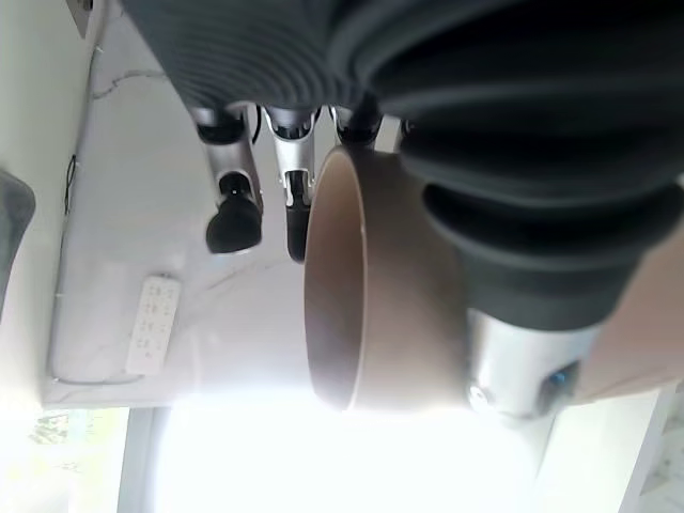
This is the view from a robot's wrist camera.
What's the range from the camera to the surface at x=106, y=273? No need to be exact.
66 centimeters
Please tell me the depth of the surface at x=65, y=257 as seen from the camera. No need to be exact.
62 centimeters
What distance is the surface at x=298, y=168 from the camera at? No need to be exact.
14 centimeters
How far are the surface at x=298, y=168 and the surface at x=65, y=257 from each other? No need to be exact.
70 centimeters
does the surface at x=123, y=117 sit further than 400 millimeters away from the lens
yep
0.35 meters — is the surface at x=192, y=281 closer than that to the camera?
nope
